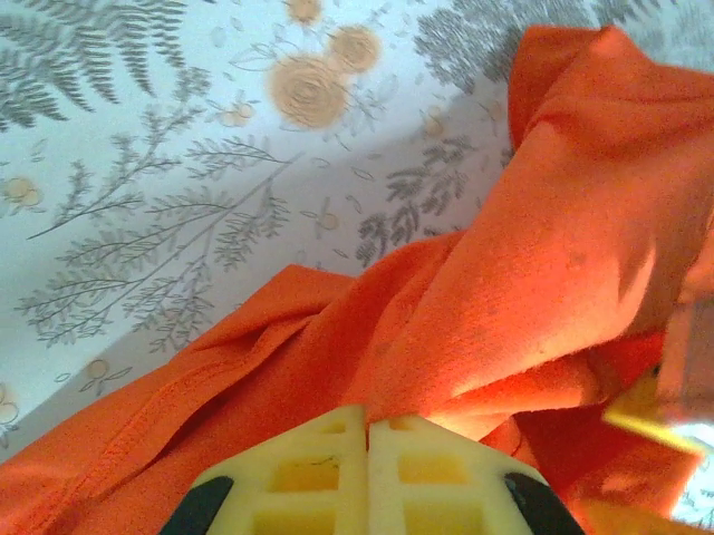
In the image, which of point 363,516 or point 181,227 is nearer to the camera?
point 363,516

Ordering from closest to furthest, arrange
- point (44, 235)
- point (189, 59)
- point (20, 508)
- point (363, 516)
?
point (363, 516)
point (20, 508)
point (44, 235)
point (189, 59)

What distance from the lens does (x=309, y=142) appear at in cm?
24.3

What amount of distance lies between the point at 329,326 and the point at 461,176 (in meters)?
0.127

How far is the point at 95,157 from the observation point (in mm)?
214

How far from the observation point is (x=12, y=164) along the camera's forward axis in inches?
8.07

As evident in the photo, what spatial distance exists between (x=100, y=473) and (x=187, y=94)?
0.614 ft

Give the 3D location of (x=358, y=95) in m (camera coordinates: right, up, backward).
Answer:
(-0.001, 0.102, -0.256)

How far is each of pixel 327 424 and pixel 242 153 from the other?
0.186m

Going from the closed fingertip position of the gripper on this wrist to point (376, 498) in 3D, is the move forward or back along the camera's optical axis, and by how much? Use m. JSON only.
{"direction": "back", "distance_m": 0.035}

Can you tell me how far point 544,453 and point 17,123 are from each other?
30.6cm

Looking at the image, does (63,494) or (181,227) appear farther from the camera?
(181,227)

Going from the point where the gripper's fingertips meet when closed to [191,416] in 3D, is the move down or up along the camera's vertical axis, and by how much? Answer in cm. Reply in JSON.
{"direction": "down", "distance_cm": 3.2}

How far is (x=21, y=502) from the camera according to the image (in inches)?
6.77

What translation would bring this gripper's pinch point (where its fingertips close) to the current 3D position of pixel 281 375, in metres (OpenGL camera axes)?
(-0.038, -0.014, -0.105)

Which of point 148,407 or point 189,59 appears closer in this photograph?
point 148,407

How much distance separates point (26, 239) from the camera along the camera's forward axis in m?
0.201

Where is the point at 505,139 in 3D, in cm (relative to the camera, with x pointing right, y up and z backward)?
(9.2, 8.2, -27.5)

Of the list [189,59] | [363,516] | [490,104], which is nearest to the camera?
[363,516]

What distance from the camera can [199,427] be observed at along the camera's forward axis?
0.640ft

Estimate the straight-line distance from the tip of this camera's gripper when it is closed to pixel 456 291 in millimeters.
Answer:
51

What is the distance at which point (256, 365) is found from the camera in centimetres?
20.0

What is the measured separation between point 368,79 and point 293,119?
0.054 meters

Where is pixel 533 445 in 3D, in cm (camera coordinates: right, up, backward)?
(8.8, -9.0, -21.8)

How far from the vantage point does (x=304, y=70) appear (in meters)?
0.250

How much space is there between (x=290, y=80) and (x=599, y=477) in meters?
0.259

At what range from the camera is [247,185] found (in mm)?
231
